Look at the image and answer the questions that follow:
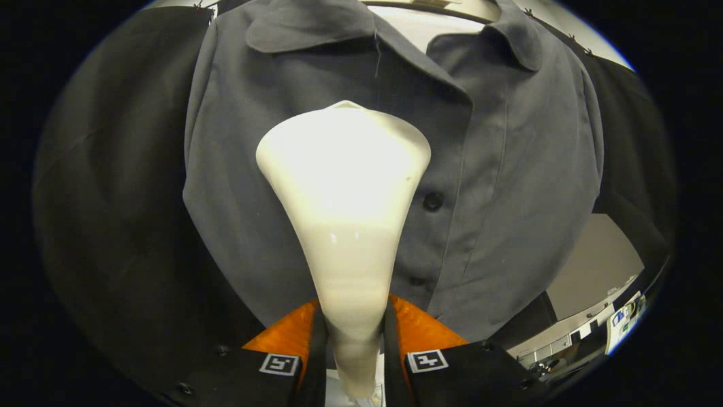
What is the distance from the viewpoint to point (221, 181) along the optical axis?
174mm

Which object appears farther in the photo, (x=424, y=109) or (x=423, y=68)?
(x=424, y=109)

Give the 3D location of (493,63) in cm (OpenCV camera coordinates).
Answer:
(11.2, -13.5, 12.4)

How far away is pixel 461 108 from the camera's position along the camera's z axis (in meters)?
0.14

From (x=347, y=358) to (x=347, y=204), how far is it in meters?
0.12

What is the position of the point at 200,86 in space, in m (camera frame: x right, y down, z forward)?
(-0.147, -0.126, 0.136)

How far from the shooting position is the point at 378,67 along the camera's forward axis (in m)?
0.13

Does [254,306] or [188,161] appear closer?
[188,161]

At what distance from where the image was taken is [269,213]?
0.19 meters

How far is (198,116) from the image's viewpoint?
0.15 m

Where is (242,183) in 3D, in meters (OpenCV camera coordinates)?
(-0.104, -0.021, 0.175)

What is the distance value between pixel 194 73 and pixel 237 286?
284 mm

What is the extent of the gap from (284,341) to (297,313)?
31 millimetres

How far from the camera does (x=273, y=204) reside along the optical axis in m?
0.18

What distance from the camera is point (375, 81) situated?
0.13 metres

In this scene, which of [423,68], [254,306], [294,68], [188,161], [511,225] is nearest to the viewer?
[423,68]

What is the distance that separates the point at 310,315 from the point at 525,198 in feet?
0.74

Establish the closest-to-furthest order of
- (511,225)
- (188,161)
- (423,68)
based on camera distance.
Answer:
(423,68) → (188,161) → (511,225)

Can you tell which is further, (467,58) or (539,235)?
(539,235)

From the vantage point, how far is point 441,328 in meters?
0.09

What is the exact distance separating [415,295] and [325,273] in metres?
0.17

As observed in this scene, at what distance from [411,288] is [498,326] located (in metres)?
0.25

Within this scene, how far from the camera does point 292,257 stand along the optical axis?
0.687 ft
